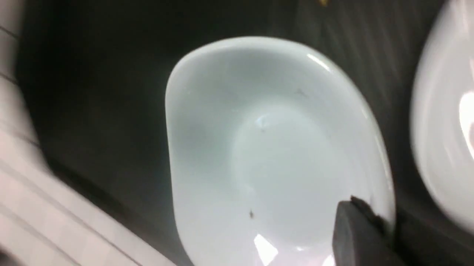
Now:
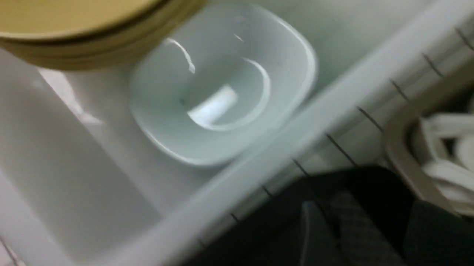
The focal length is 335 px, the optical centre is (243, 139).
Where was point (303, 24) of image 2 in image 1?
out of view
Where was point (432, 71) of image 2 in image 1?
out of view
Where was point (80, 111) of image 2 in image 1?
out of view
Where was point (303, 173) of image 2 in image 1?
out of view
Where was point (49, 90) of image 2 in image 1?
out of view
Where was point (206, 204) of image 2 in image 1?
out of view
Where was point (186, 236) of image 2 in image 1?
out of view
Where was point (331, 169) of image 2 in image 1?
out of view
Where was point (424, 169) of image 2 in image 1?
out of view
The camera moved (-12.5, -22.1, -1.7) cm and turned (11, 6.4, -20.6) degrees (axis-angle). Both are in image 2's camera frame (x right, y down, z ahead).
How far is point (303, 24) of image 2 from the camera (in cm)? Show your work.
Same point in image 1: out of view, so can't triangulate
Depth by eye: about 36.3 cm
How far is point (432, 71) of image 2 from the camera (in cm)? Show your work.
Same point in image 1: out of view, so can't triangulate
Depth by eye: about 33.7 cm
